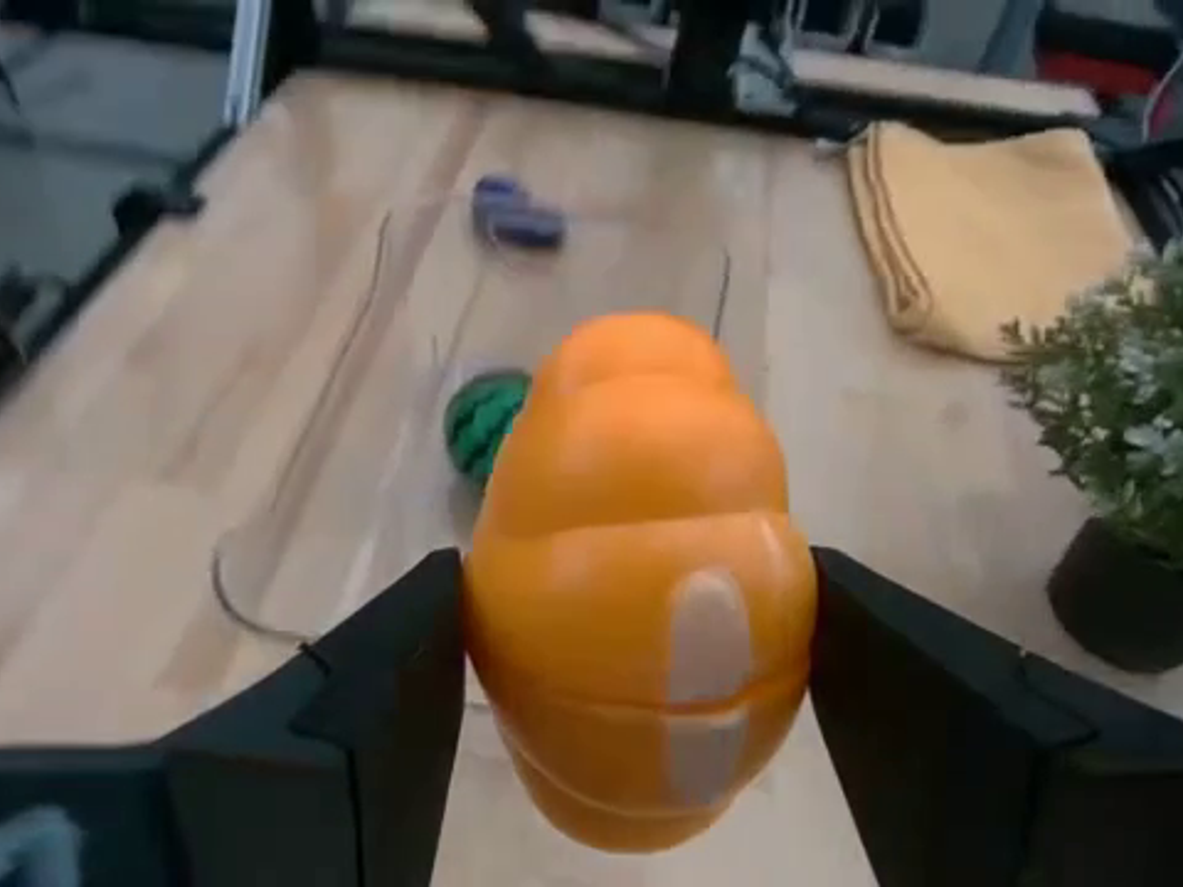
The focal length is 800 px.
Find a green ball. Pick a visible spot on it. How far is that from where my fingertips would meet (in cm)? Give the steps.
Where the fingertips would meet: at (633, 580), depth ≈ 10.9 cm
Green ball: at (489, 397), depth ≈ 37.0 cm
Ahead = object depth - fingertip depth = 37.0 - 10.9 = 26.1 cm
Right of the fingertips ≈ -4.2 cm
Down from the fingertips ≈ -4.0 cm
Total distance = √(ahead² + right² + down²) = √(26.1² + (-4.2)² + (-4.0)²) = 26.7 cm
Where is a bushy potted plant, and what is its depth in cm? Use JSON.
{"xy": [1174, 385], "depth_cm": 26.2}
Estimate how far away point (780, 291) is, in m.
0.527
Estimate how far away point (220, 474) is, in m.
0.404
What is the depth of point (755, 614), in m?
0.081
